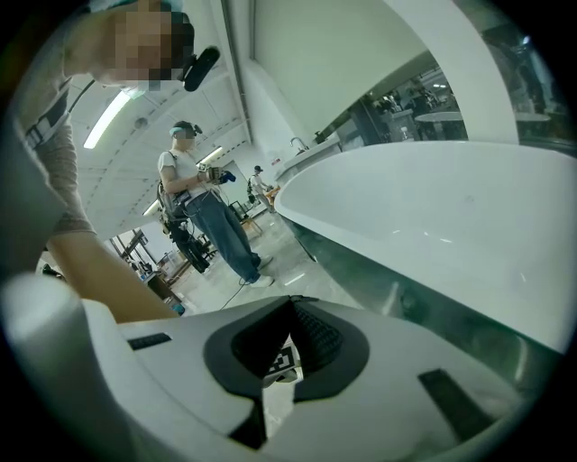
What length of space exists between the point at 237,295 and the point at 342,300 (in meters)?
1.117

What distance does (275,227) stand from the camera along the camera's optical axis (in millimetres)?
2729

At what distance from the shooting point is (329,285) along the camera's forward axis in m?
0.838

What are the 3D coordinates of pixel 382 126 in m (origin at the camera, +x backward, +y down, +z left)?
(-0.868, -0.889, -0.807)

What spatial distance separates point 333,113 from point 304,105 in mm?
461

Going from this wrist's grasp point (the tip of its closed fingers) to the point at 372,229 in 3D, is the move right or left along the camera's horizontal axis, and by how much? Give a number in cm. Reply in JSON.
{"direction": "right", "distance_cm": 48.2}

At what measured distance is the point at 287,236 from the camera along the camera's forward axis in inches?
78.00

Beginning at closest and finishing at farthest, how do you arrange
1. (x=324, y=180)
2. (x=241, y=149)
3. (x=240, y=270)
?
(x=324, y=180)
(x=240, y=270)
(x=241, y=149)

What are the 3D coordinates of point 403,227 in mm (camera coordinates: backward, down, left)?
(-601, -10, -609)

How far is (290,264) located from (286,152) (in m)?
1.888

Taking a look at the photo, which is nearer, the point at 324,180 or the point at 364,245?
the point at 364,245

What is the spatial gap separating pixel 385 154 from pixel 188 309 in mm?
2815

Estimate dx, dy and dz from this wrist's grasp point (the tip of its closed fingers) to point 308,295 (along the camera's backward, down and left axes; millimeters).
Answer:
(-757, 393, -140)

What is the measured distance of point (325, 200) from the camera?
747 mm

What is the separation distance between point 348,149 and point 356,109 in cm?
45.8

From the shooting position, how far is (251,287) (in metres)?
1.339

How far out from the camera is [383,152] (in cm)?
59.0

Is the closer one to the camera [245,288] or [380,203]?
[380,203]

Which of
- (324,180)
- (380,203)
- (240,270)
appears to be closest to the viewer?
(380,203)

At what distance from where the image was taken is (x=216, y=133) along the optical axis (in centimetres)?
311.3

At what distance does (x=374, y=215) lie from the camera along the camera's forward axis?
0.694 m

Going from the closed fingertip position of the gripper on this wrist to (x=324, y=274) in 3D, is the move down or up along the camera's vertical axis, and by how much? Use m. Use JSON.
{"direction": "down", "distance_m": 0.276}

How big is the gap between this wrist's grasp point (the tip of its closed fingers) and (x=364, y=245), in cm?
14.4

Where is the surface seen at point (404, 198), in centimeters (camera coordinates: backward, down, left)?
(-56.9, -15.8, -59.3)

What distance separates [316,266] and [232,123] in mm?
4281

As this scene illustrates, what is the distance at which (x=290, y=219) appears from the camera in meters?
0.394

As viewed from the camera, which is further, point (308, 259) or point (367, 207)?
point (308, 259)
